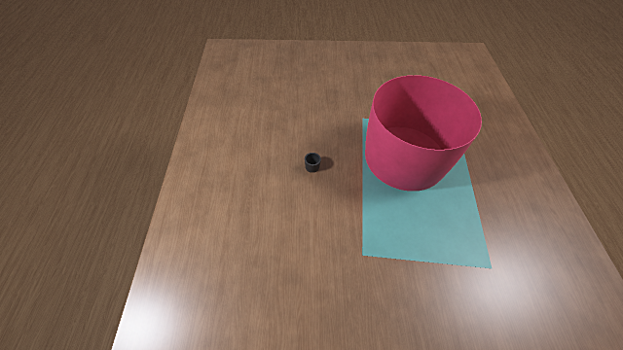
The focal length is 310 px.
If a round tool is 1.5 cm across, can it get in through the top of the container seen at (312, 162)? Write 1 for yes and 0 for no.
1

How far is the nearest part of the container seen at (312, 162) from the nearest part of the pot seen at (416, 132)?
11.0 cm

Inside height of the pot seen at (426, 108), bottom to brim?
15.7 cm

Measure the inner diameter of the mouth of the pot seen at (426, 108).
22.0 cm

